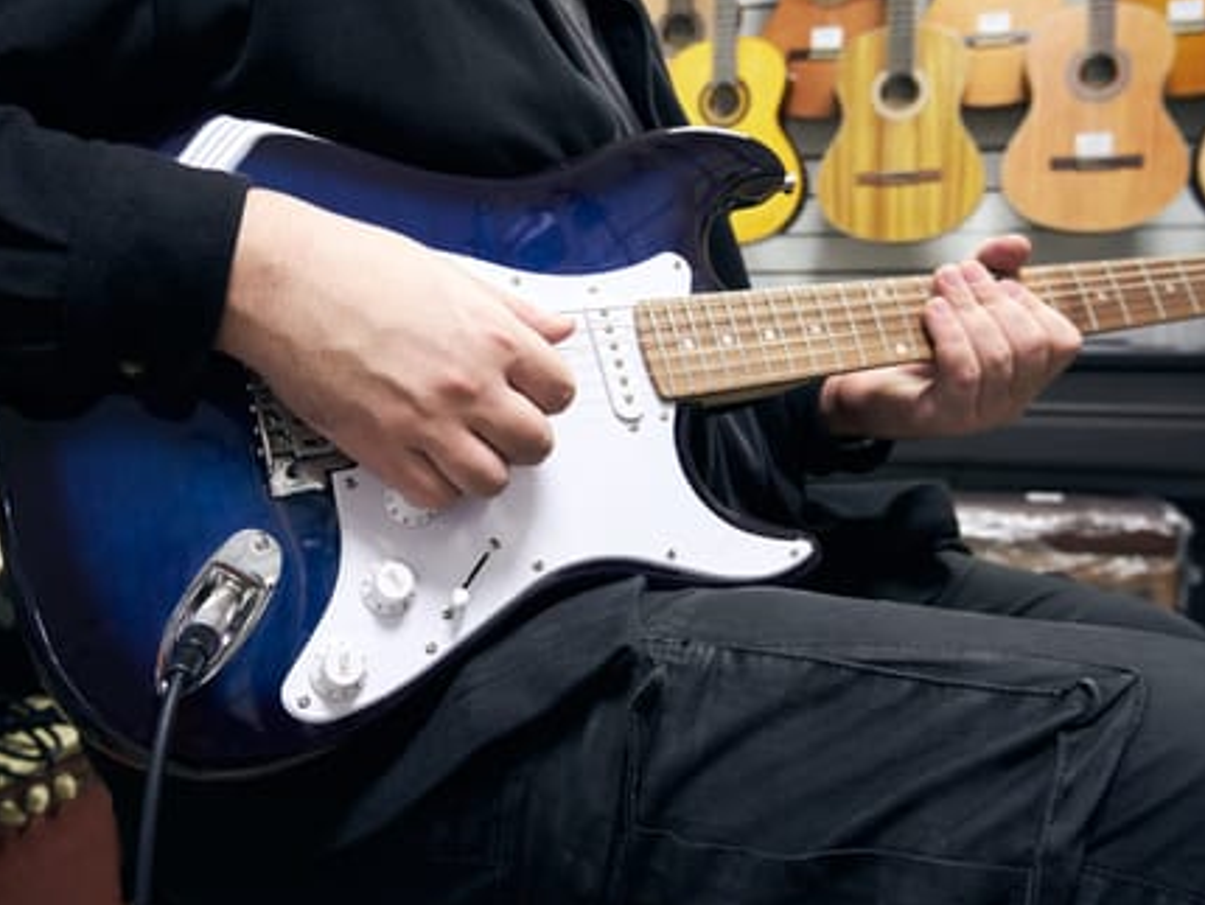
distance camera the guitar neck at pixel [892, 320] Roughly 87.0 centimetres
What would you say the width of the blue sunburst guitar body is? Roughly 26.4 centimetres
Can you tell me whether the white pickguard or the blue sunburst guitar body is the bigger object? The blue sunburst guitar body
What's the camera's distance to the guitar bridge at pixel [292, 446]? Roughly 64.1 centimetres
